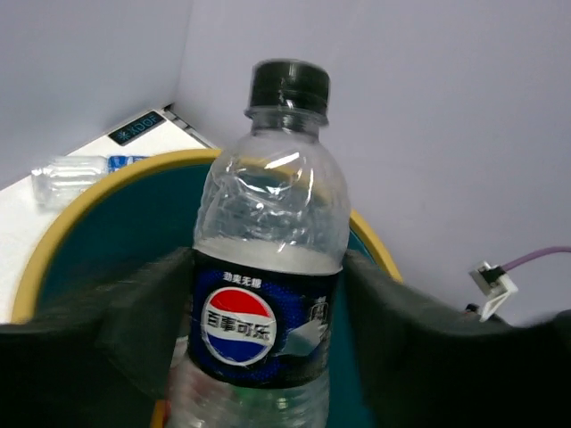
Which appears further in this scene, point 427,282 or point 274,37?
point 427,282

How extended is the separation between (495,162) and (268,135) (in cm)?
46.8

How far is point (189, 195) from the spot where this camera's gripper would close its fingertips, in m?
0.158

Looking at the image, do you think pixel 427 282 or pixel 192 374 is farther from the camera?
pixel 427 282

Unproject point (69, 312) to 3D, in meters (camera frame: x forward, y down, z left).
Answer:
(0.079, 0.022, 0.048)

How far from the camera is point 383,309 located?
0.287ft

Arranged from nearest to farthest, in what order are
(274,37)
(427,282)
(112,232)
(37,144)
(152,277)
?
1. (152,277)
2. (112,232)
3. (37,144)
4. (274,37)
5. (427,282)

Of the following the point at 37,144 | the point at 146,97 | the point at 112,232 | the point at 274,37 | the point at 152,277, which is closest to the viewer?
the point at 152,277

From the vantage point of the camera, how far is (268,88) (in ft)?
0.415

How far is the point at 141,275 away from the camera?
10.8cm

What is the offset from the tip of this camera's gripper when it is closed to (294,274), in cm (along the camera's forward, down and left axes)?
(-3.3, 0.2, -1.1)

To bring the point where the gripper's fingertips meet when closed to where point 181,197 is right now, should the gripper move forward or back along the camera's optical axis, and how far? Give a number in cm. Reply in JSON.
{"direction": "forward", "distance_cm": 13.5}

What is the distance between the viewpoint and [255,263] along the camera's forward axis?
11.5 centimetres

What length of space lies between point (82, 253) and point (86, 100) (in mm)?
369

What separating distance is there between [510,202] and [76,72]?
2.073 ft

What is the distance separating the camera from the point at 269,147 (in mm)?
127

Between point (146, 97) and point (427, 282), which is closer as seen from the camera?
point (146, 97)

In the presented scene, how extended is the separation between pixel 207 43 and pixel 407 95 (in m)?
0.343

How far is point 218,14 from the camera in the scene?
551 millimetres

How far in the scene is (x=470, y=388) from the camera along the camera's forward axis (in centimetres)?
5.4

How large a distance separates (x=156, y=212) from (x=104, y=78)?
343mm

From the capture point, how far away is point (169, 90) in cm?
66.6

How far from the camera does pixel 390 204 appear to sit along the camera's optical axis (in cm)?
60.7

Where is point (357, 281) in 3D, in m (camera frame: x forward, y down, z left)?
(0.117, 0.021, -0.026)

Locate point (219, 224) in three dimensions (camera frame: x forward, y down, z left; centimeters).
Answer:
(12.4, 0.2, 2.1)

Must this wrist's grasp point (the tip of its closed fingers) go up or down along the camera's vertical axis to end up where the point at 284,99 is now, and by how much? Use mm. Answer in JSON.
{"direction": "up", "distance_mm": 59}

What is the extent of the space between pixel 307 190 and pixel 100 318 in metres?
0.075
